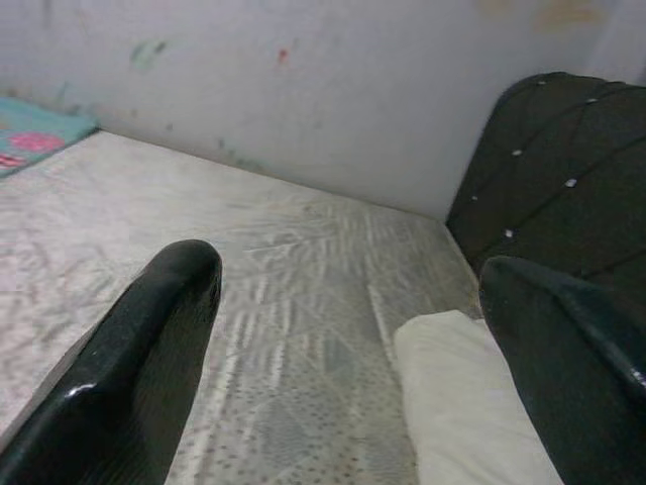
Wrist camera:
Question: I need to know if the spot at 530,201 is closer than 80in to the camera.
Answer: Yes

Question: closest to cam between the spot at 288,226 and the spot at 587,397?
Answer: the spot at 587,397

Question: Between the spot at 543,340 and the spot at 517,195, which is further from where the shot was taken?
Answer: the spot at 517,195

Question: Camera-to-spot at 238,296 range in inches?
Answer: 31.0in, roughly.

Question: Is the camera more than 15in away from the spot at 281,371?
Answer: Yes

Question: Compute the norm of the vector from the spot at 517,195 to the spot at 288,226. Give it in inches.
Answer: I'd say 23.3in.

